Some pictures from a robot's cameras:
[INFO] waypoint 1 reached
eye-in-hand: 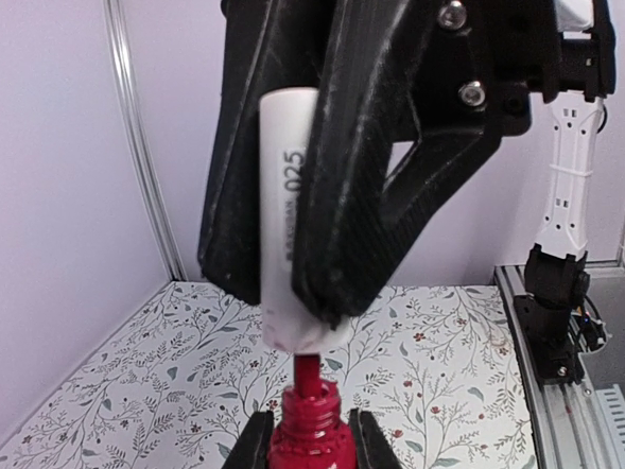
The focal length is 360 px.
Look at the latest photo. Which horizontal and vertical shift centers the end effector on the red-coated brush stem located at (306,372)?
0.001 m left / 0.035 m up.
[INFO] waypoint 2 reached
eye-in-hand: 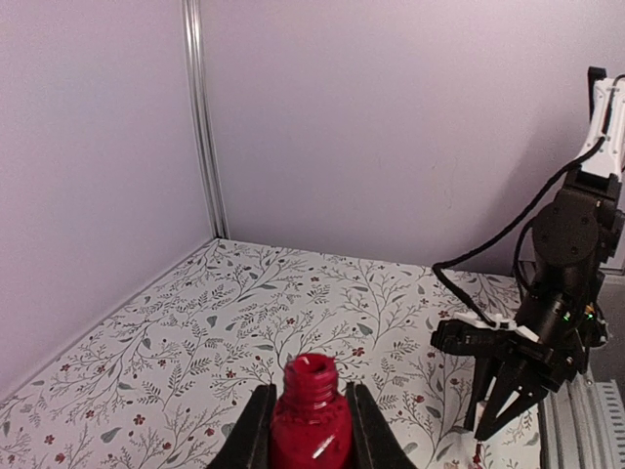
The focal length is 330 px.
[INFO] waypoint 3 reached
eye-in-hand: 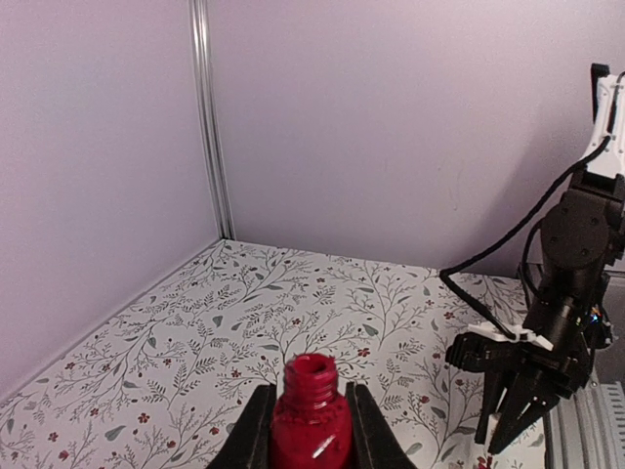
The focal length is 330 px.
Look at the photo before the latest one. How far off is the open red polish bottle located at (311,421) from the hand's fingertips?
0.029 m.
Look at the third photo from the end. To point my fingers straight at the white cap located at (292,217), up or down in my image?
Up.
